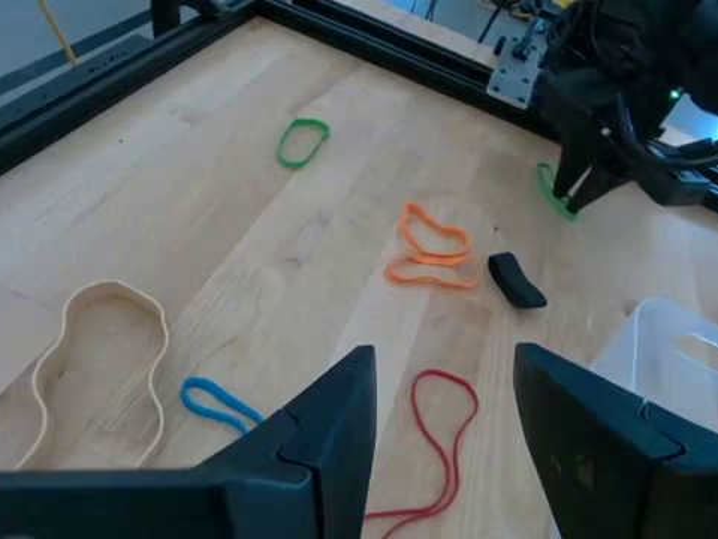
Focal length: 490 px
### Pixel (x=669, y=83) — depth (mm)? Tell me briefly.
The z-distance from the camera to pixel (x=669, y=83) is 344 millimetres.

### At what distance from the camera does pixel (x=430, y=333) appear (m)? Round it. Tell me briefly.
Relative to the camera, pixel (x=430, y=333) sits at a depth of 0.34 metres.

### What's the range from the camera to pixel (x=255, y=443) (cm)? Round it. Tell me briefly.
Pixel (x=255, y=443) sits 6 centimetres from the camera.

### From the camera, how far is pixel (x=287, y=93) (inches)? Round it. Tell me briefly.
Pixel (x=287, y=93) lies at roughly 19 inches from the camera.

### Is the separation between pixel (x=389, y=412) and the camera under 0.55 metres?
yep

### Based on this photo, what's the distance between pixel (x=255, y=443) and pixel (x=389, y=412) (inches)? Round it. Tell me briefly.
The distance separating pixel (x=255, y=443) and pixel (x=389, y=412) is roughly 9 inches.

